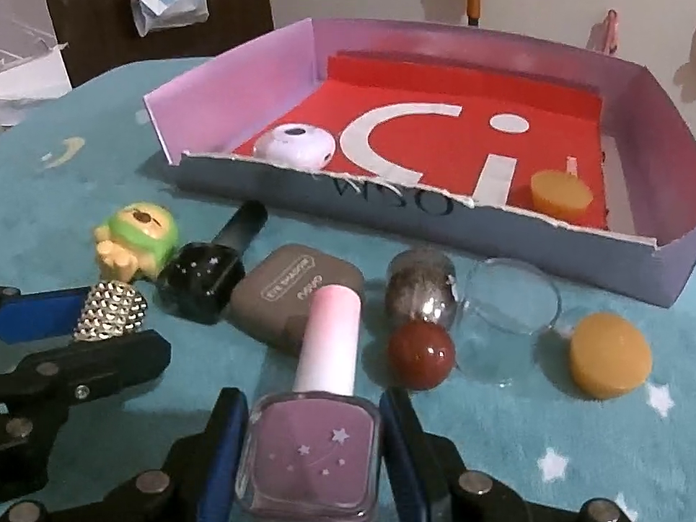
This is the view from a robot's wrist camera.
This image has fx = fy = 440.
<question>If the robot picked up the purple bottle, would it need to carry it left or right to reach the red ball?</question>
<answer>right</answer>
<question>Which is it for the red ball to reach the purple bottle: farther from the camera, or closer to it?</question>
<answer>closer</answer>
<question>Moving the red ball toward the purple bottle: up or down, as seen in the picture?</question>
<answer>down</answer>
<question>With the gripper fingers opening to 1 cm, is the red ball too wide to fit between them? (yes/no)</question>
<answer>yes</answer>
